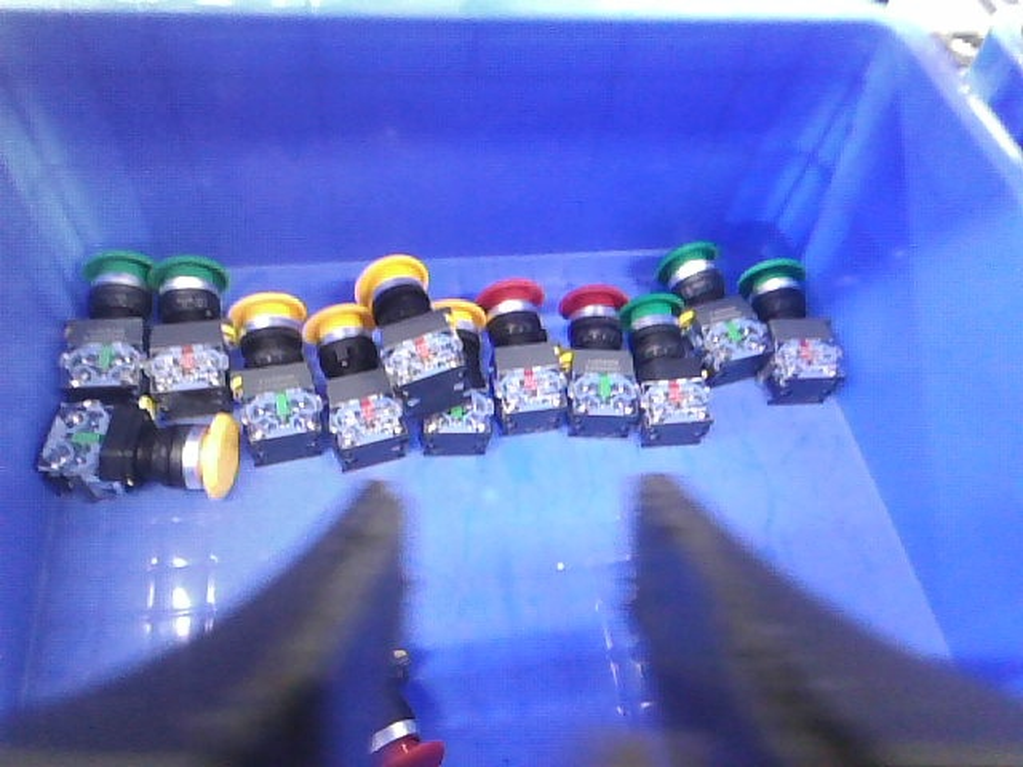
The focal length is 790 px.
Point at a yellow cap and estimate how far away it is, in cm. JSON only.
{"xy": [400, 264], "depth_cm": 39.2}
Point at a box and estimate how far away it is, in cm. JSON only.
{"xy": [293, 147], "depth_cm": 37.7}
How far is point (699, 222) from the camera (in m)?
0.473
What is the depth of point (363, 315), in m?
0.396
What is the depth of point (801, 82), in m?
0.399
